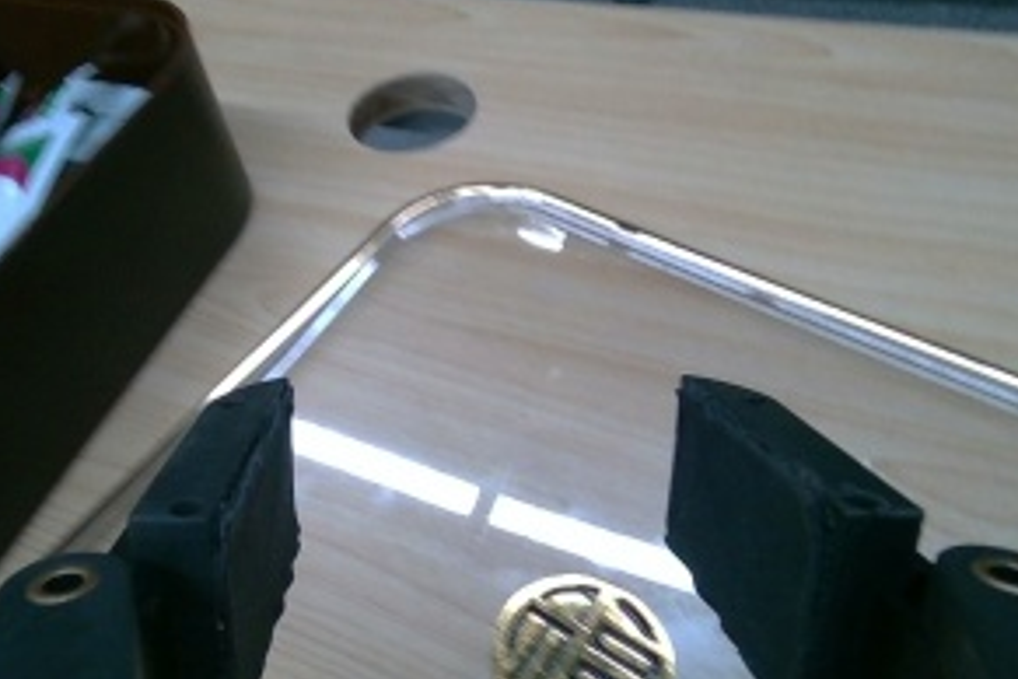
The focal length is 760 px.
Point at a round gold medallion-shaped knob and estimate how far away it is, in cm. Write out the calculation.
Pixel: (585, 666)
Edge pixels: (495, 663), (673, 663)
Apparent size = 673 − 495 = 178 px
Actual size ≈ 3.5 cm
Depth = focal length × actual size / apparent size = 760 × 3.5 / 178 = 14.9 cm
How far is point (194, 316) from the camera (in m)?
0.25
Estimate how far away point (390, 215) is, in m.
0.26
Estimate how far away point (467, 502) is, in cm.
19.5
